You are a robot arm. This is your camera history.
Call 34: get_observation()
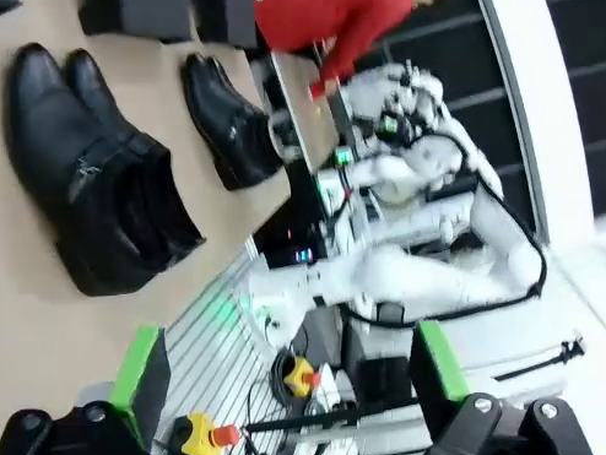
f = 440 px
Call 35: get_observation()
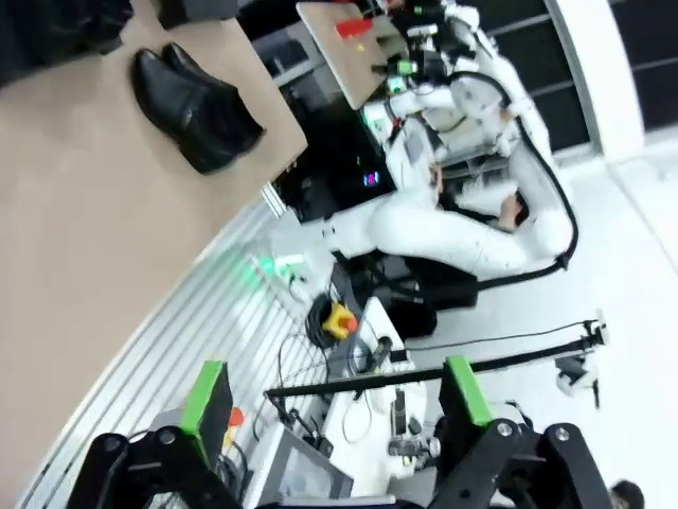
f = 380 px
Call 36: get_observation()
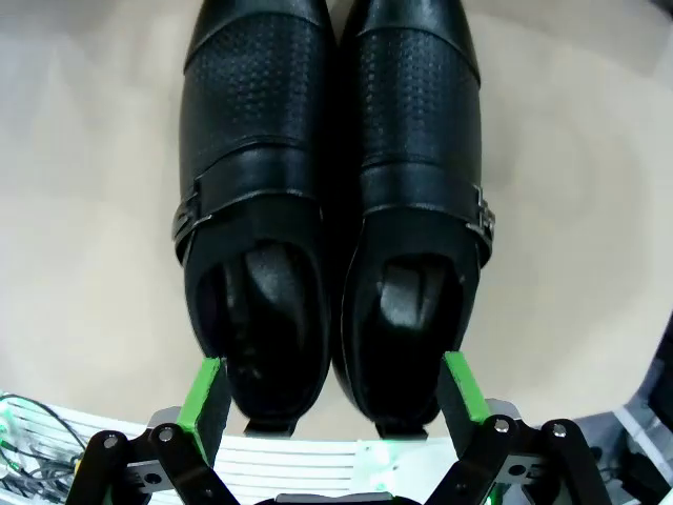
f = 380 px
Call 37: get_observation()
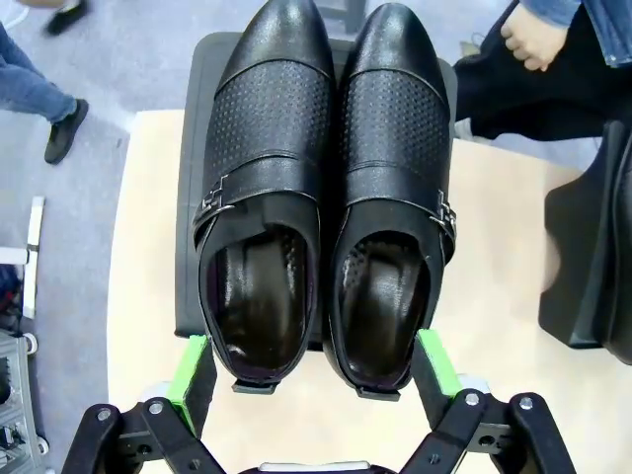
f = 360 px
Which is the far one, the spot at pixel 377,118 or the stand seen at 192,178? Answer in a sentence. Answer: My answer is the stand seen at 192,178.
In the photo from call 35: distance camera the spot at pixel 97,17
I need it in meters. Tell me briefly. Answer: Looks like 0.332 m.
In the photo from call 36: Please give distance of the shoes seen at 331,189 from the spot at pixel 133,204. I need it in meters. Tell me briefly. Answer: Looks like 0.149 m.
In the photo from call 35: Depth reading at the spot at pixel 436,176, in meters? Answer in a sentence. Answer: It's 2.593 m away.
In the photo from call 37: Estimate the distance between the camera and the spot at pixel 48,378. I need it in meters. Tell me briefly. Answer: Depth: 1.086 m.
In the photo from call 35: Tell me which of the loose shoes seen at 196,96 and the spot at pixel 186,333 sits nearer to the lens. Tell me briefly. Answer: Should be the loose shoes seen at 196,96.
